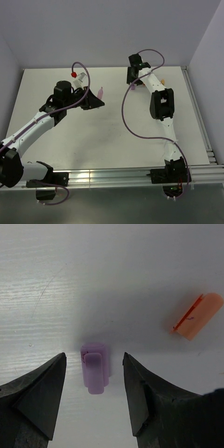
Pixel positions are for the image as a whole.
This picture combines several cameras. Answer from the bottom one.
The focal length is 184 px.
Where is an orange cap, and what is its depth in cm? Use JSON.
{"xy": [197, 316], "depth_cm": 13.9}
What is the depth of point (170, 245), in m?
0.142
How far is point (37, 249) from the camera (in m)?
0.147
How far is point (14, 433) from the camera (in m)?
0.067
